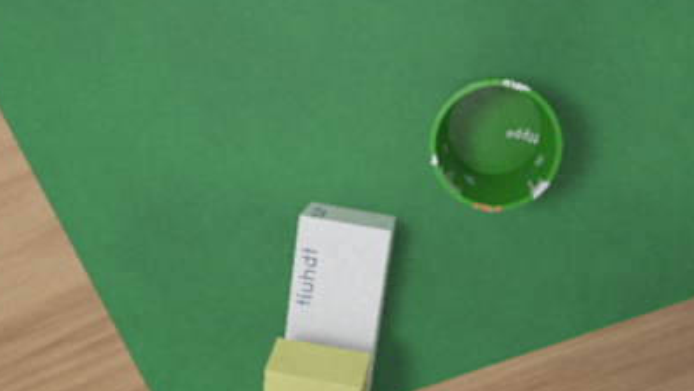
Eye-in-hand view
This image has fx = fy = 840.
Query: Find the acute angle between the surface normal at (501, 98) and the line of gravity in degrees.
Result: 0°
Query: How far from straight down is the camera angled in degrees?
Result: 16°
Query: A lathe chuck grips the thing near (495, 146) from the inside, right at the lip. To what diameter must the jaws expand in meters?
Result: 0.050m
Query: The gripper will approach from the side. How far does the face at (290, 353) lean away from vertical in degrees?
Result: 19°
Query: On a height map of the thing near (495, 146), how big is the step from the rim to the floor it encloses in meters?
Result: 0.049m
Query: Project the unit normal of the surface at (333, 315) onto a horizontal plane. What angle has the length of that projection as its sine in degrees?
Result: 0°
